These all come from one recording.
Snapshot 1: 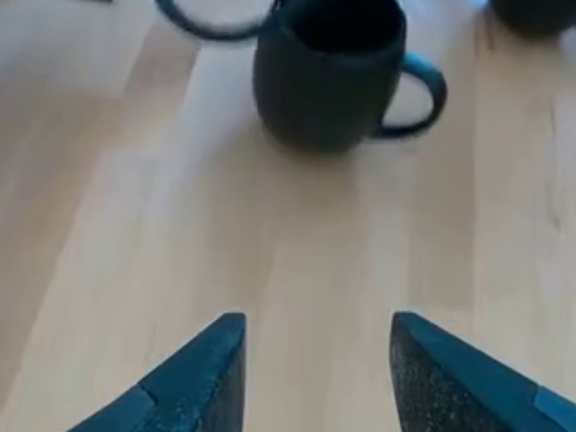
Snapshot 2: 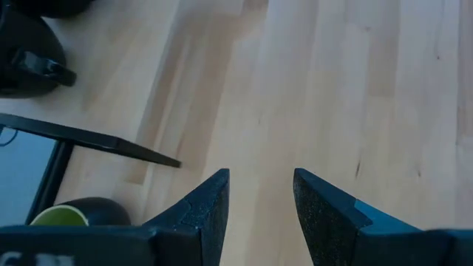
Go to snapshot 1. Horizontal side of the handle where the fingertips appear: left
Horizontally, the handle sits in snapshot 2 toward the left.
